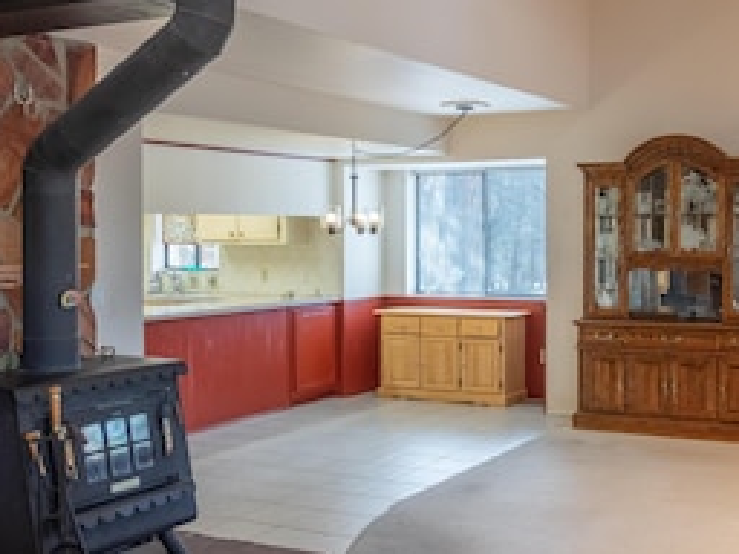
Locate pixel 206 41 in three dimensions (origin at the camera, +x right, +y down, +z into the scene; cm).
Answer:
(-55, -80, 358)

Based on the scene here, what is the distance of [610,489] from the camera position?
5848 mm

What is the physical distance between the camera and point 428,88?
648 cm

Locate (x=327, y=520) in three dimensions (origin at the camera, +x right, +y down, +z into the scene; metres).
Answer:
(-0.20, 1.19, 5.43)

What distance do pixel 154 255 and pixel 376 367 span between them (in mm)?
2223

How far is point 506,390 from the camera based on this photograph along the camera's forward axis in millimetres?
8888

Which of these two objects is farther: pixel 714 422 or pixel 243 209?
pixel 243 209

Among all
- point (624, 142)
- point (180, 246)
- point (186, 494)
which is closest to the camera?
point (186, 494)

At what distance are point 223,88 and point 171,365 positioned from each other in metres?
2.68

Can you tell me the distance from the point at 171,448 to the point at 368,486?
6.61 ft

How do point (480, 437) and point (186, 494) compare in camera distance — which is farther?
point (480, 437)

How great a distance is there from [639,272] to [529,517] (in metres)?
2.65

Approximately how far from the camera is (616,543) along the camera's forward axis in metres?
4.86

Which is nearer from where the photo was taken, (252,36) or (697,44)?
(252,36)

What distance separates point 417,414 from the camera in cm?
864

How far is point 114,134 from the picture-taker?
395cm

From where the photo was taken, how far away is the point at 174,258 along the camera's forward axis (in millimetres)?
9481

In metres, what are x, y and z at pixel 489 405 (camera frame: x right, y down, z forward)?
(1.00, 1.04, 8.88)

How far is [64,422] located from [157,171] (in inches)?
149

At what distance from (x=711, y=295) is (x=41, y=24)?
4.79 meters

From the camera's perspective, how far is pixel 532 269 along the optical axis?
30.8ft

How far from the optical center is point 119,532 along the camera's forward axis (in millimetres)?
4112

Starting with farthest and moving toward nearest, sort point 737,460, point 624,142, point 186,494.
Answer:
point 624,142 → point 737,460 → point 186,494
